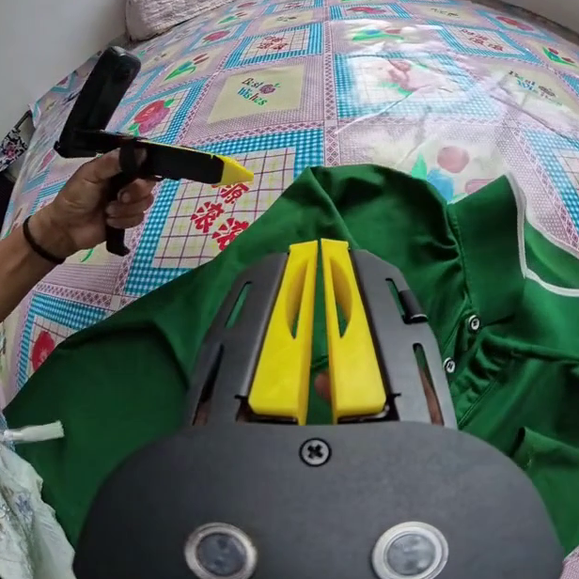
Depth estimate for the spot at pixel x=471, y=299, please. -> ~8.0 inches
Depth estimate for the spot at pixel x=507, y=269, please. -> ~7.6 inches
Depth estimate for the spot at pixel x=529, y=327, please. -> ~6.7 inches
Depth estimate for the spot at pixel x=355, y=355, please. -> ~2.9 inches
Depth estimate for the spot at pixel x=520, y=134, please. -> ~9.7 inches
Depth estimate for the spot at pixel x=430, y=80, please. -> ~13.0 inches
